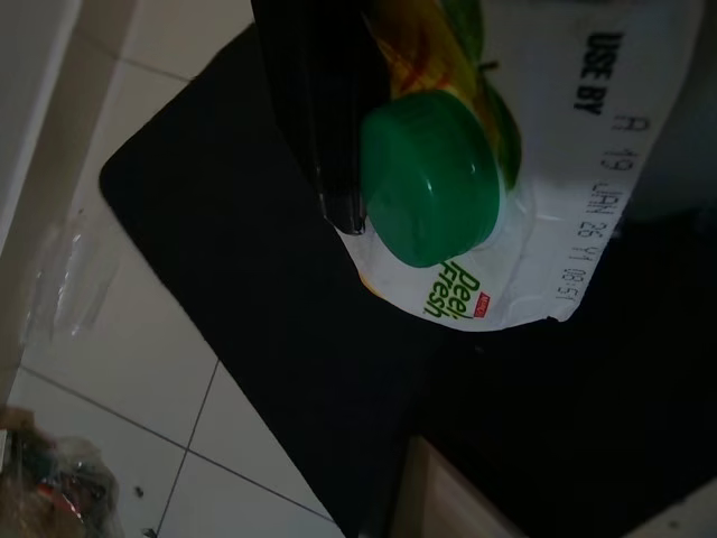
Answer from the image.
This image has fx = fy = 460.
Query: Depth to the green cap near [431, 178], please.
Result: I'd estimate 6.7 cm.
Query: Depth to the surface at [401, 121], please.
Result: I'd estimate 6.8 cm.
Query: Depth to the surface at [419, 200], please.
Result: I'd estimate 6.9 cm.
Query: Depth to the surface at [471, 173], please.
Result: I'd estimate 6.9 cm.
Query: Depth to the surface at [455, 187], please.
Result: I'd estimate 6.8 cm.
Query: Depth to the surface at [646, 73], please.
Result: I'd estimate 8.0 cm.
